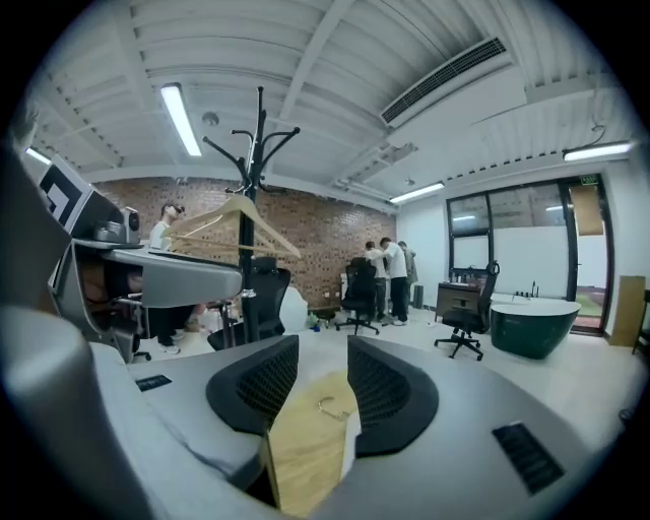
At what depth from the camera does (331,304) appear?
444.6 centimetres

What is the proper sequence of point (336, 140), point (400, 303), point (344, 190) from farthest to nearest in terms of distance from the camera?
1. point (344, 190)
2. point (400, 303)
3. point (336, 140)

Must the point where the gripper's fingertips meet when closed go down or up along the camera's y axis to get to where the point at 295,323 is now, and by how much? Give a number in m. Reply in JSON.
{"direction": "down", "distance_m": 1.240}

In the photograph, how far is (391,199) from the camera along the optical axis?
14.222 feet

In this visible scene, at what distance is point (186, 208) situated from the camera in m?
2.789

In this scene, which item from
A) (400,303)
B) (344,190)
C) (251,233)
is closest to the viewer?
(251,233)

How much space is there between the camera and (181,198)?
2.720m

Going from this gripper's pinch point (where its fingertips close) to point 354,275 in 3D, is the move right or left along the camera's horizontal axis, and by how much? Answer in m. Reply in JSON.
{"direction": "right", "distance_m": 0.762}

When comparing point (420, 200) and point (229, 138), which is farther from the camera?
point (420, 200)

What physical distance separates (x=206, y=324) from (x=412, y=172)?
19.187 feet

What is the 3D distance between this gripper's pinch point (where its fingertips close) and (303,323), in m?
3.334

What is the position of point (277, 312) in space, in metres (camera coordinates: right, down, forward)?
(-0.518, 0.595, 1.731)

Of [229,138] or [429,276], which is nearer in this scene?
[229,138]

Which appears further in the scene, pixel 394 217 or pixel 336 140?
pixel 394 217

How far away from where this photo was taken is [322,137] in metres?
2.693

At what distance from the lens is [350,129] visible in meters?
2.434

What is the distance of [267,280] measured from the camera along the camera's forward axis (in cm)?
179.7

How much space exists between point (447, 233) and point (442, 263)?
997 millimetres

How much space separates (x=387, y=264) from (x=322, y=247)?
177.3cm

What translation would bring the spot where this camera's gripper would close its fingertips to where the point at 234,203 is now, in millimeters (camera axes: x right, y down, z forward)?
(-345, -282, 450)

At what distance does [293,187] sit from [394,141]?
265.1 cm

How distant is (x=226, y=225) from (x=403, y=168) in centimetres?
457.9

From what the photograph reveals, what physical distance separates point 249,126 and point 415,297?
20.807 ft

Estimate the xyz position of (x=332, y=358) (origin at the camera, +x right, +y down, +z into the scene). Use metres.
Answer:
(0.157, 1.503, 2.198)

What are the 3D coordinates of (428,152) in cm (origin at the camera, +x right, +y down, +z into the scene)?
(236.1, -242.2, 269.4)

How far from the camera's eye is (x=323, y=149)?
307.0 cm

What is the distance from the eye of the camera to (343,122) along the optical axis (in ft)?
7.469
